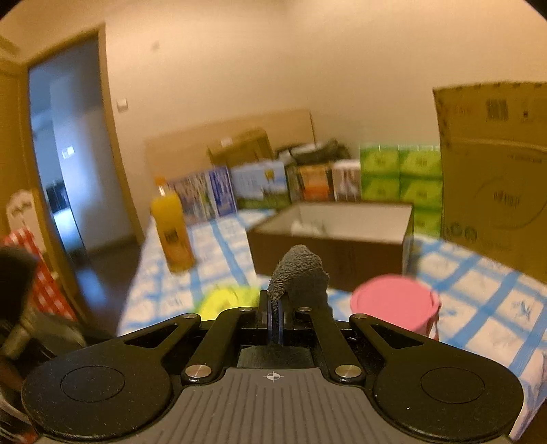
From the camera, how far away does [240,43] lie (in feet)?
5.385

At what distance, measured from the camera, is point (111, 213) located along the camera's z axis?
2613 millimetres

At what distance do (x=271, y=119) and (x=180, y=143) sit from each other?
28.85 inches

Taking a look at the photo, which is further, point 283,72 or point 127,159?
point 283,72

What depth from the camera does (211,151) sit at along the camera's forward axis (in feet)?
5.390

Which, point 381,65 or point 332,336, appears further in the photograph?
point 381,65

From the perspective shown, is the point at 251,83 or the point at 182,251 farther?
the point at 251,83

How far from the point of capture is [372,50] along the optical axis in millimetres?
1103

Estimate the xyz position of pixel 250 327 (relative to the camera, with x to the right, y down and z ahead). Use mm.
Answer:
(-8, 34, 91)

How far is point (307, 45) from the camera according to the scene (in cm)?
158.6

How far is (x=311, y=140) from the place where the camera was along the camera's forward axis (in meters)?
2.037

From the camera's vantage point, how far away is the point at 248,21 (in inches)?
62.25

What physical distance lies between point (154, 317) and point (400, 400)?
0.564m

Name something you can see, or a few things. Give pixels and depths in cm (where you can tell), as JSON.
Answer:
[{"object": "pink-lidded cup", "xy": [393, 304], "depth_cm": 23.4}, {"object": "grey towel", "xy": [301, 273]}]

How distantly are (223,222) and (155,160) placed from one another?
3.257 ft

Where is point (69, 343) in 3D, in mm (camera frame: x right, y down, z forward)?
(-157, 83, 138)

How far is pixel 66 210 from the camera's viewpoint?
2.397 m

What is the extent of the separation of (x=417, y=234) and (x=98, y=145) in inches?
123.98
